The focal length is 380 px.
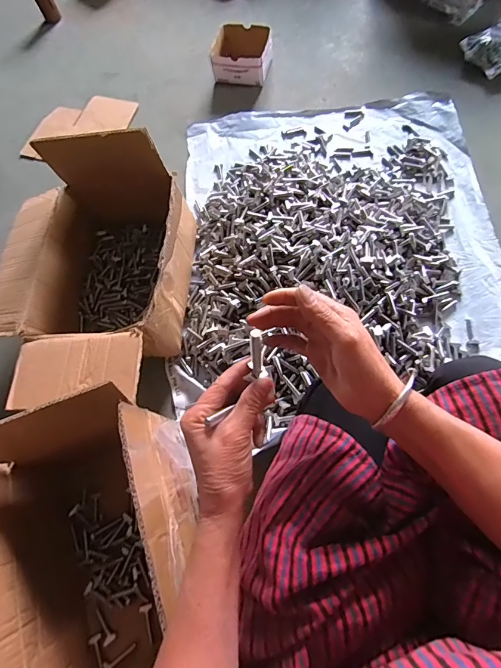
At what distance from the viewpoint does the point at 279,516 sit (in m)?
0.370

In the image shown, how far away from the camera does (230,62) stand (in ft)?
3.142

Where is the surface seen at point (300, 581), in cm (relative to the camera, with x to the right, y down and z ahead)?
(4.1, 19.6, 32.7)

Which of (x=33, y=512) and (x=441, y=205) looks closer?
(x=33, y=512)

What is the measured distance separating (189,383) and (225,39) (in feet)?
3.152

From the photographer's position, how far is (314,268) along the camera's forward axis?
736mm

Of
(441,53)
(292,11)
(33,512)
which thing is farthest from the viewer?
(292,11)

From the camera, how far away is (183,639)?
11.94 inches

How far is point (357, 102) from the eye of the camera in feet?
3.224

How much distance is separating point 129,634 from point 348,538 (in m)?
0.511

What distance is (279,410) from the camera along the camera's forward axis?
0.715 metres

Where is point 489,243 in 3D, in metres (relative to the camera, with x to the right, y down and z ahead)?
(0.531, -0.204, 0.798)

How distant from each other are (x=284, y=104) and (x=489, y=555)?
1.072 meters

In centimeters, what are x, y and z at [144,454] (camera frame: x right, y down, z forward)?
(-14.5, 16.2, 54.7)

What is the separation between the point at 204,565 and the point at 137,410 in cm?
29.9

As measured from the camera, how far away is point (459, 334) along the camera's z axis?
2.478 ft

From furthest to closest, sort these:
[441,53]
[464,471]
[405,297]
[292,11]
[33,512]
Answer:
[292,11] > [441,53] > [405,297] > [33,512] > [464,471]

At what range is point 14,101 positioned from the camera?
1079 millimetres

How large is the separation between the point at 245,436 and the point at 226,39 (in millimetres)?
1131

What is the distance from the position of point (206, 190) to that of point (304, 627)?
85.9cm

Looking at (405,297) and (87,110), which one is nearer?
(405,297)

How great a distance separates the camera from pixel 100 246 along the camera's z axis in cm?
85.4

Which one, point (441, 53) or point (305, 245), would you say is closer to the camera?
point (305, 245)
